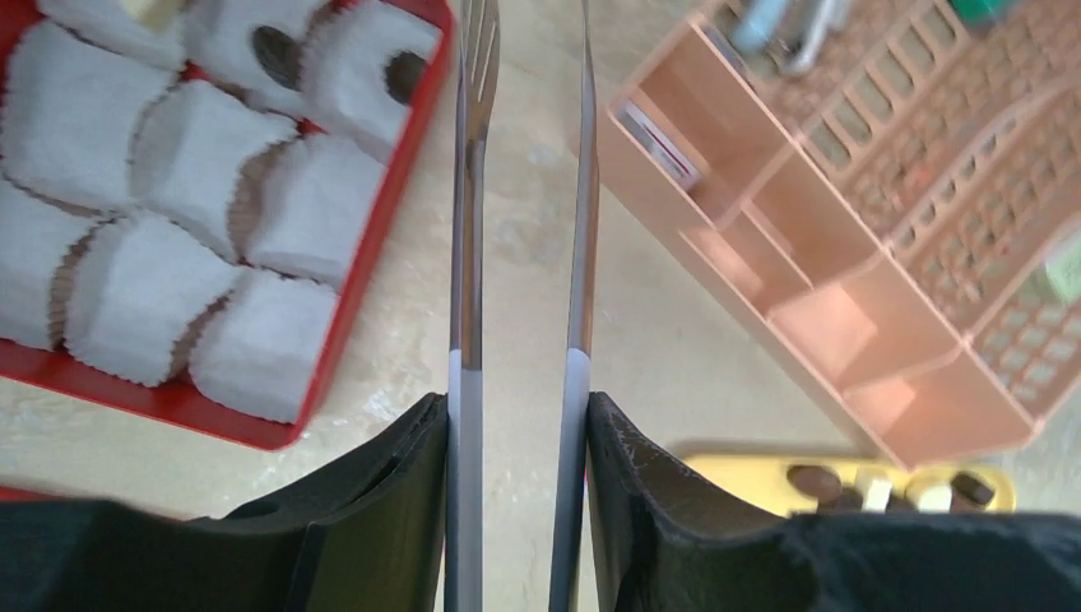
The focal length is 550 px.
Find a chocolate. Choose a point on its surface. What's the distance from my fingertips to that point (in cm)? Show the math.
Where the fingertips would meet: pixel (519, 404), depth ≈ 14.8 cm
Chocolate: pixel (812, 478), depth ≈ 38.8 cm
Ahead = object depth - fingertip depth = 38.8 - 14.8 = 24.0 cm
Right of the fingertips ≈ 19.6 cm
Down from the fingertips ≈ 9.4 cm
Distance = √(ahead² + right² + down²) = √(24.0² + 19.6² + 9.4²) = 32.4 cm
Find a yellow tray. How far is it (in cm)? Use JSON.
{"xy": [748, 474], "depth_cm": 39.6}
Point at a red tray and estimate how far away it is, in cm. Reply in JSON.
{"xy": [174, 404], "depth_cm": 28.7}
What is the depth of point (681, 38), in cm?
26.5
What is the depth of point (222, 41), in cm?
29.2
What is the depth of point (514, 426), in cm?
36.2
